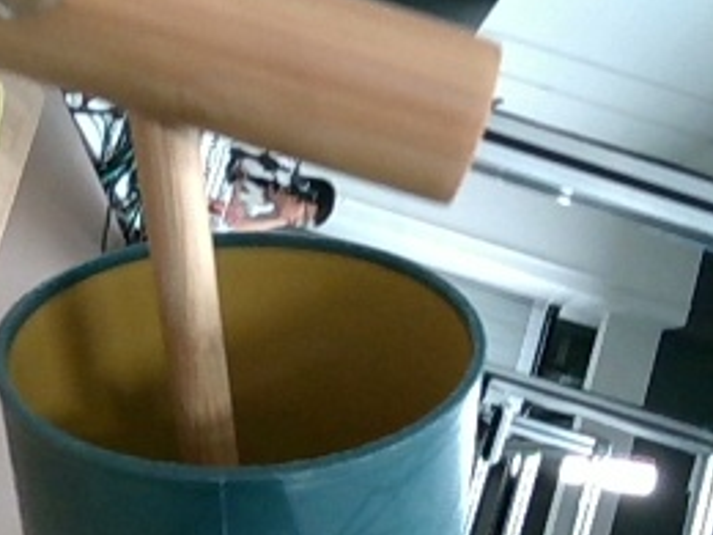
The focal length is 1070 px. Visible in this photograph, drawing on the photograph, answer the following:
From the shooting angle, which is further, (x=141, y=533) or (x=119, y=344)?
(x=119, y=344)

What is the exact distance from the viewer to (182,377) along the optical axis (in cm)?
16.3

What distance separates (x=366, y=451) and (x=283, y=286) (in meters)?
0.066

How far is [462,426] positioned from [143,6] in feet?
0.240

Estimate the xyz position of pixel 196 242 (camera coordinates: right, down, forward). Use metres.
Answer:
(-0.024, -0.004, 0.155)

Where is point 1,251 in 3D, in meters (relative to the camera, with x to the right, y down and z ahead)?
(-0.355, -0.016, 1.041)

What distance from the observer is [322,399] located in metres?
0.206

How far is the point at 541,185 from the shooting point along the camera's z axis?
830 millimetres

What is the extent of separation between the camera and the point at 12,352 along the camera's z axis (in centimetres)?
16.2

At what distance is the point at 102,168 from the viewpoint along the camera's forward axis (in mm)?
1401

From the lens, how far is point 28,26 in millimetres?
139

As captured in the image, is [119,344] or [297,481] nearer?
[297,481]

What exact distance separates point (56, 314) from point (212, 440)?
0.116 feet

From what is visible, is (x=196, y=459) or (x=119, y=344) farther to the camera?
(x=119, y=344)

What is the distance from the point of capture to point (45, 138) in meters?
1.074

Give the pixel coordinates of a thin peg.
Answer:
(182, 267)

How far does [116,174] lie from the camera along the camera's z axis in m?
1.484

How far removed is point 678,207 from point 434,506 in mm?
717
